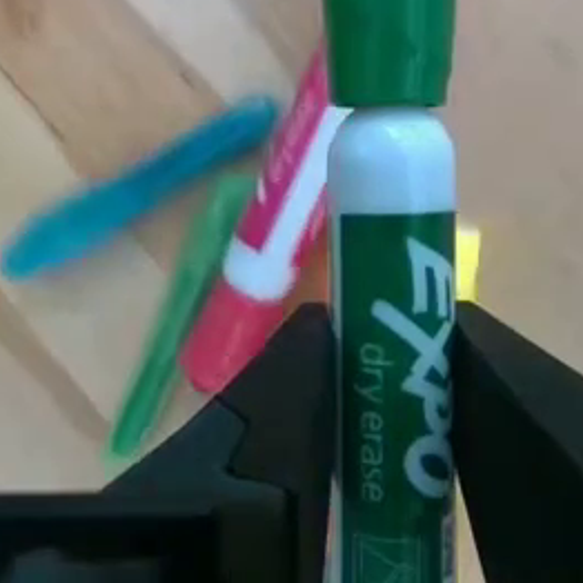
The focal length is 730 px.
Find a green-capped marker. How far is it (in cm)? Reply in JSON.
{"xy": [388, 154], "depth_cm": 9.1}
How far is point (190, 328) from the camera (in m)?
0.180
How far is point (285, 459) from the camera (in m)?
0.063
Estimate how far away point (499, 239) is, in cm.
15.6
